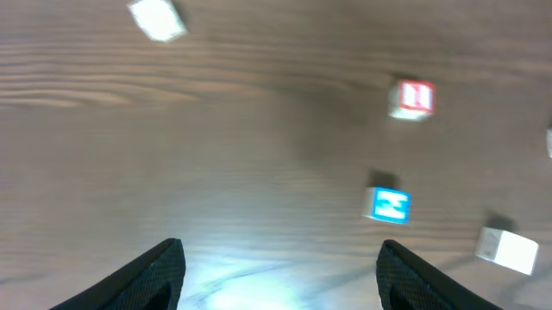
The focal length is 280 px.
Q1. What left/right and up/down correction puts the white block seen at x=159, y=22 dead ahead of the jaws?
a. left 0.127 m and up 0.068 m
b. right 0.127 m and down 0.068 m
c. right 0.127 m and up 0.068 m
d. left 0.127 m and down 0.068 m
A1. a

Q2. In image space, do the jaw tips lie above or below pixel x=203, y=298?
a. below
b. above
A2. b

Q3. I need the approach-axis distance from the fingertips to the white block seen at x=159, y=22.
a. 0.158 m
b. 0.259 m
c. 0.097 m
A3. b

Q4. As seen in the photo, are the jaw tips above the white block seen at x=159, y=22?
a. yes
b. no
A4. b

